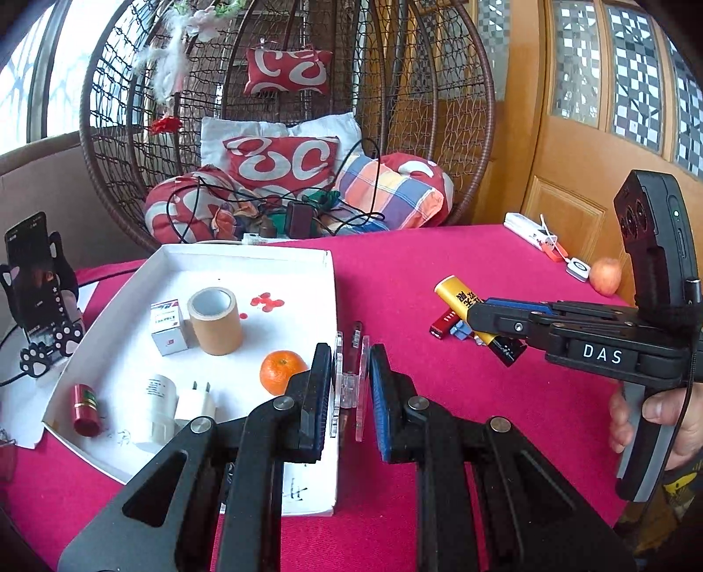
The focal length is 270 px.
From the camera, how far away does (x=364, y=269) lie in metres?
0.398

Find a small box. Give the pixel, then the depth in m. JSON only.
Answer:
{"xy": [167, 326], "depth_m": 0.211}

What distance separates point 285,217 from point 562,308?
0.451 m

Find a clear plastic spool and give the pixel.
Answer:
[350, 387]

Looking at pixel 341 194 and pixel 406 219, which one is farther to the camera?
pixel 341 194

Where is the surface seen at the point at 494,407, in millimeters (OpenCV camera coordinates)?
(140, 114, 213)

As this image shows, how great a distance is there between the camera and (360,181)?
675mm

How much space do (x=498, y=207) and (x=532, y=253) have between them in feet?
0.813

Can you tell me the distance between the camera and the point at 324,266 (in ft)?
1.145

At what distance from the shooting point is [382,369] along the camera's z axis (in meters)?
0.098

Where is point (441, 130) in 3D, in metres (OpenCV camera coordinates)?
(0.285, -0.481, 0.691)

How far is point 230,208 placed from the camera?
0.540 metres

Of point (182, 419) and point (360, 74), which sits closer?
point (182, 419)

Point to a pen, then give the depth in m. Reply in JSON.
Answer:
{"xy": [354, 339], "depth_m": 0.270}

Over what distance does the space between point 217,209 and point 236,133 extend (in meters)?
0.472

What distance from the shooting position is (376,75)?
2.542 ft

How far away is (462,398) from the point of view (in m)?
0.223

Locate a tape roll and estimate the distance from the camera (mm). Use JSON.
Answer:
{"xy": [215, 321], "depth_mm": 212}

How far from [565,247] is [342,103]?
90.8 centimetres

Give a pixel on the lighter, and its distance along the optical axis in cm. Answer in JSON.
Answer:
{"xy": [459, 297], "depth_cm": 18.6}

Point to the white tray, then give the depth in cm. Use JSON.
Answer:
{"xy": [246, 254], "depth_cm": 34.2}

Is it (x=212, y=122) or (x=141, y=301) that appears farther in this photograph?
(x=212, y=122)

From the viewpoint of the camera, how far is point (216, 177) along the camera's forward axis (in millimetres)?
611
